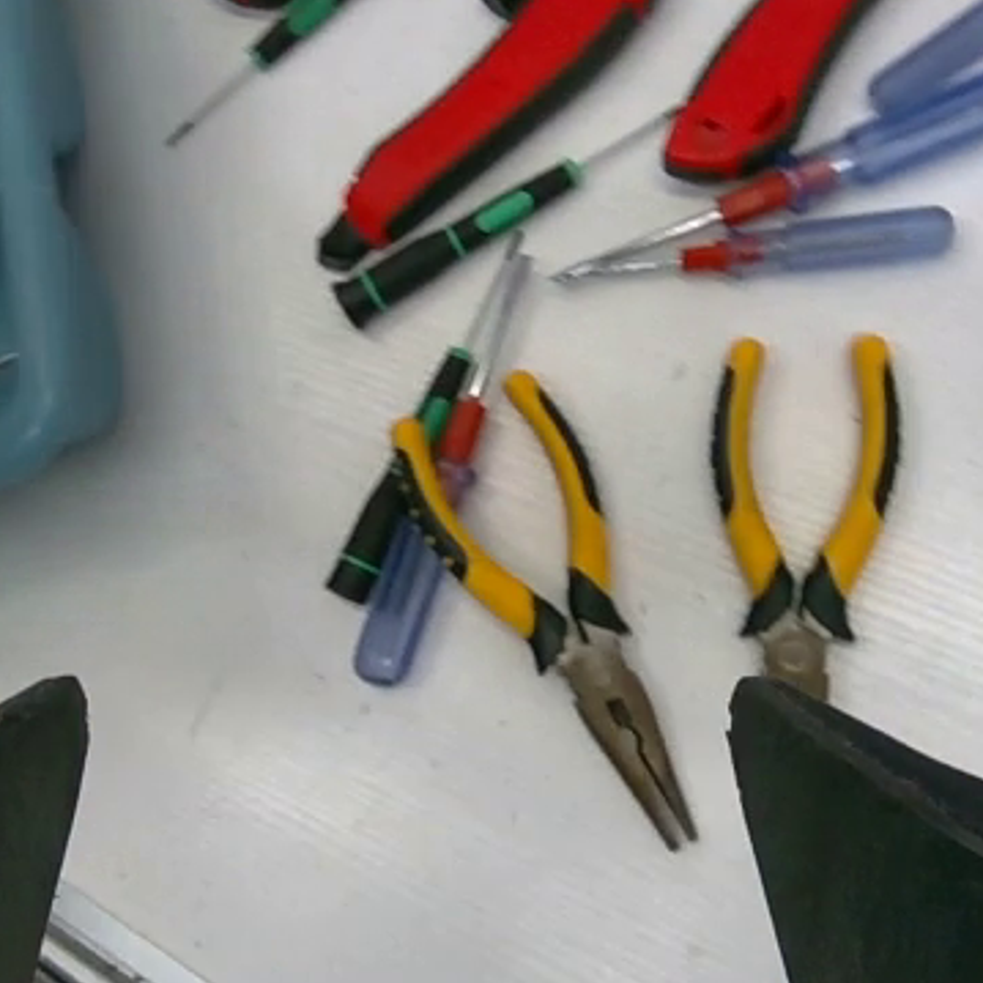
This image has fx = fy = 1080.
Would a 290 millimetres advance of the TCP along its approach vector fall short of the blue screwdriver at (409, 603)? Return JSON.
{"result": false}
